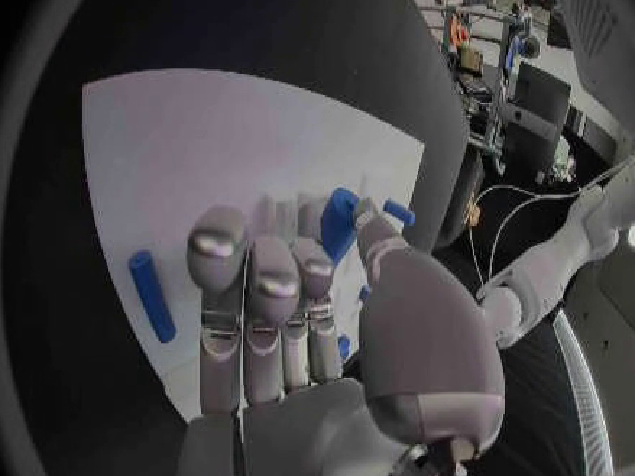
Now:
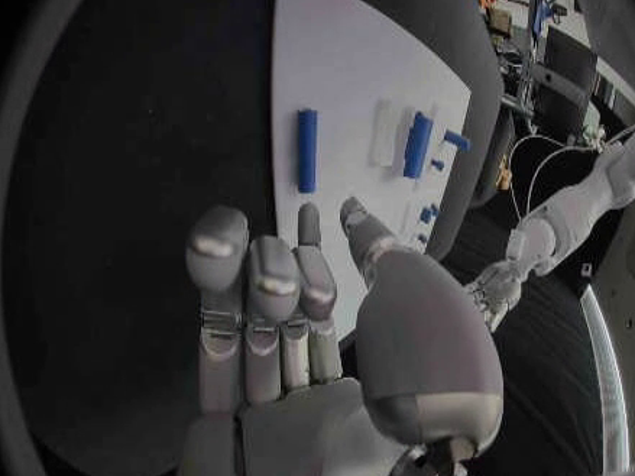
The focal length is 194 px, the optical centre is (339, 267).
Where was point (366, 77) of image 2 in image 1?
[233, 177]
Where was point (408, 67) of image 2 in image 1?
[311, 140]
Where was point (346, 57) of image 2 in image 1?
[194, 162]
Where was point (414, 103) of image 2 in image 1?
[327, 185]
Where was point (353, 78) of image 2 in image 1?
[211, 187]
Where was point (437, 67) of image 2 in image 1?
[367, 127]
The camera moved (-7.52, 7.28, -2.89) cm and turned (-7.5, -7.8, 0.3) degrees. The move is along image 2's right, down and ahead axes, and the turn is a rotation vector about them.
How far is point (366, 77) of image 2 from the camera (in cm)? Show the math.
In image 1: (233, 177)
Lens distortion: too large to triangulate
Estimated depth ~ 13.6 cm
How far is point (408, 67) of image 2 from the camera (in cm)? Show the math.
In image 1: (311, 140)
Lens distortion: too large to triangulate
Estimated depth ~ 15.3 cm
